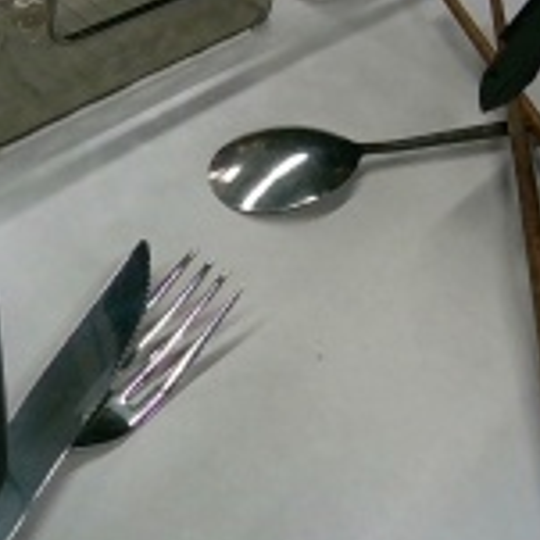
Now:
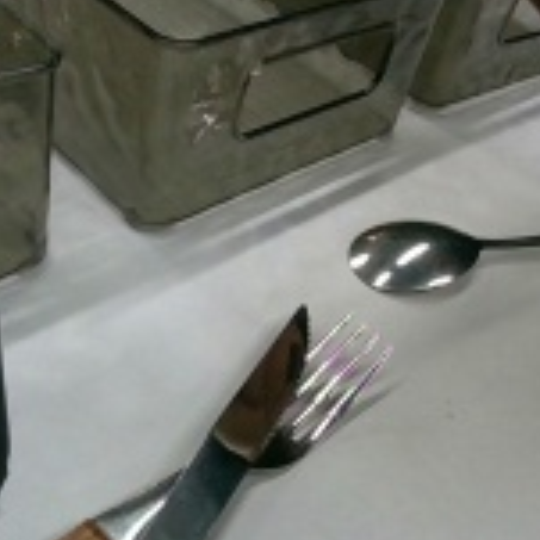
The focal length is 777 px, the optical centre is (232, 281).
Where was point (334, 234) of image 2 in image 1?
[193, 148]
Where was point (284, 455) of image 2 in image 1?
[116, 427]
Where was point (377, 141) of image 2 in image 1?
[249, 33]
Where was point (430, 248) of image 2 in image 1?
[306, 158]
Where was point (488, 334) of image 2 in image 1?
[367, 255]
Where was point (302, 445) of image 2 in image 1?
[139, 411]
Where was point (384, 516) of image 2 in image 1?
[235, 487]
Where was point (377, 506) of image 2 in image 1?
[227, 475]
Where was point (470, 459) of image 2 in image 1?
[339, 407]
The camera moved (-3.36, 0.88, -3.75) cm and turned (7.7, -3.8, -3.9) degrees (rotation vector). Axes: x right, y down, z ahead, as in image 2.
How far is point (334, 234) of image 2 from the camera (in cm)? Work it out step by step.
Same point in image 1: (193, 148)
Lens distortion: small
With the camera's turn undone = (193, 148) rotated by (-7.7, 3.8, 3.9) degrees = (250, 253)
Disparity in x = 250 - 334 = -84 px
Pixels from centre = 250 - 232 = 18 px
Depth = (focal length * move right - pixels from centre * move ahead) / disparity = (777 * (-3.36) - 18 * (-3.75)) / (-84) = (-2610.72 - (-67.5)) / (-84) = -2543.22 / (-84) = 30.3 cm
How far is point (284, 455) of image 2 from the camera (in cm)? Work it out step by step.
Same point in image 1: (116, 427)
Lens distortion: small
With the camera's turn undone = (116, 427) rotated by (-7.7, 3.8, 3.9) degrees = (152, 530)
Disparity in x = 152 - 284 = -132 px
Pixels from centre = 152 - 232 = -80 px
Depth = (focal length * move right - pixels from centre * move ahead) / disparity = (777 * (-3.36) - (-80) * (-3.75)) / (-132) = (-2610.72 - 300) / (-132) = -2910.72 / (-132) = 22.1 cm
